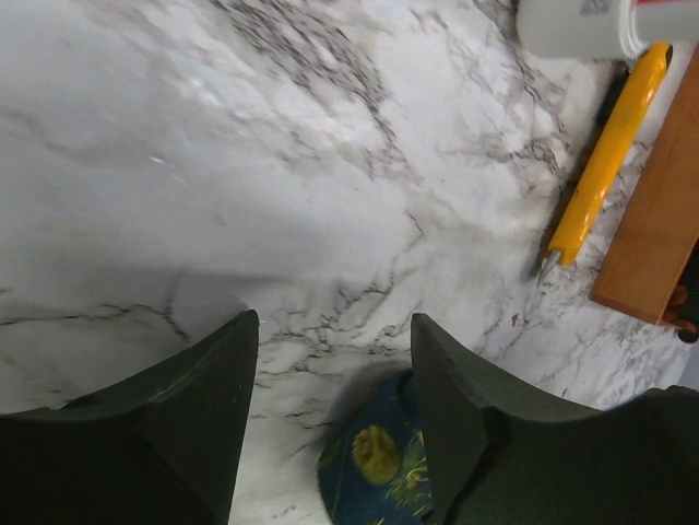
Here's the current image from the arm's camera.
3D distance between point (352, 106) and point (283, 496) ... 17.0 cm.
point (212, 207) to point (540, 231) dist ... 19.9 cm.
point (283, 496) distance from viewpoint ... 19.5 cm.
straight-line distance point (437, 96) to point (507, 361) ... 18.8 cm.
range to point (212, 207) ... 13.0 cm.
